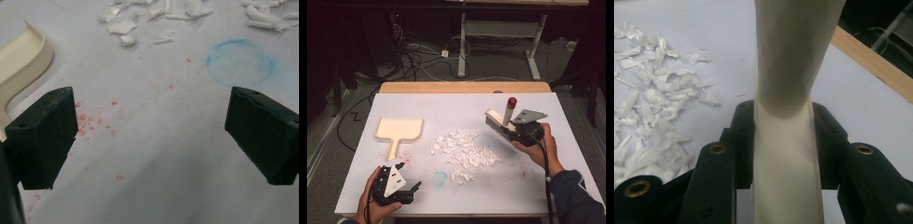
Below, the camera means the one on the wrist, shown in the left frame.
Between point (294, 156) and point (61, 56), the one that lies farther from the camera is point (61, 56).
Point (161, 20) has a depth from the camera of 20.2cm.
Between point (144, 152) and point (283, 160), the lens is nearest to point (283, 160).
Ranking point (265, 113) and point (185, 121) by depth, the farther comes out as point (185, 121).
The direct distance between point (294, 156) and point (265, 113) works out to 1.7cm.
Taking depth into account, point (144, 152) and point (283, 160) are 7.8cm apart.
